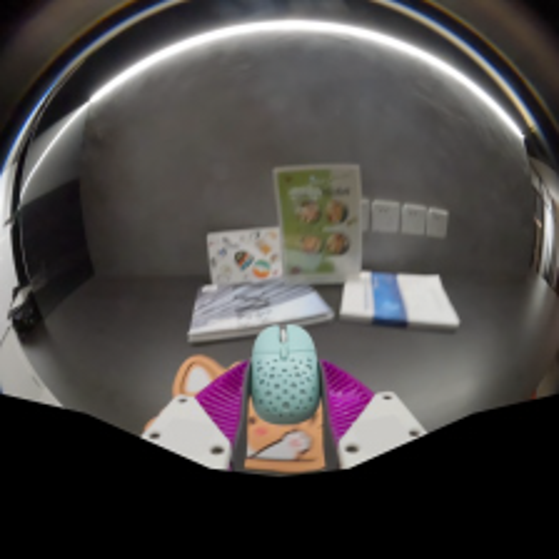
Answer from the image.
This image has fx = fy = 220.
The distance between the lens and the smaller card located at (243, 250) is 0.621m.
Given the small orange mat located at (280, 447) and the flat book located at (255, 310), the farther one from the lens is the flat book.
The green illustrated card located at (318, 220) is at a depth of 0.532m.
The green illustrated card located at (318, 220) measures 0.206m across.
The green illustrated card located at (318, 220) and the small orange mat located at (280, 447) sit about 0.489m from each other.
